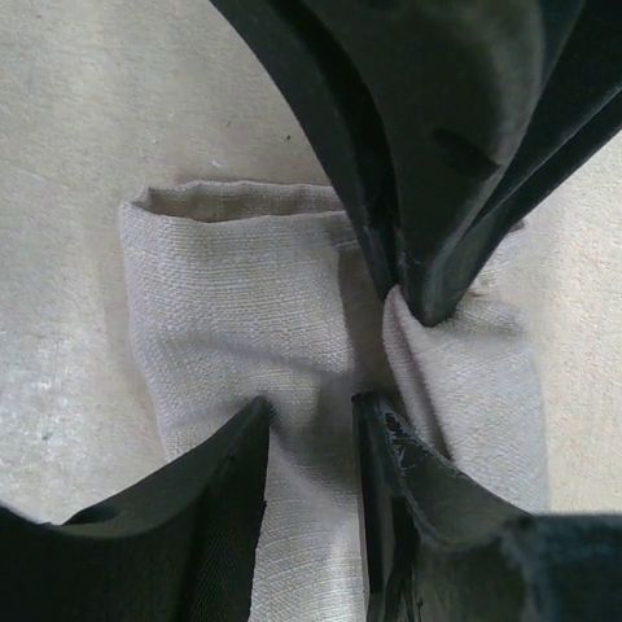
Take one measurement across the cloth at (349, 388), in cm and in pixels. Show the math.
Physical size ≈ 9.4 cm
Opposite edges: (157, 420), (530, 358)
Size in pixels = √((530 − 157)² + (420 − 358)²) = 378 px
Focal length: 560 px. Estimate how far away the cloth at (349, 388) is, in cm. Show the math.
Distance = focal length × physical size ÷ size in pixels = 560 × 9.4 ÷ 378 = 13.9 cm
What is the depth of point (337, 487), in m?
0.159
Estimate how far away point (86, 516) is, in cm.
7.7
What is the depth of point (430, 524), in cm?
7.5
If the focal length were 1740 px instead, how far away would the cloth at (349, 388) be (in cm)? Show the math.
Distance = focal length × physical size ÷ size in pixels = 1740 × 9.4 ÷ 378 = 43.3 cm
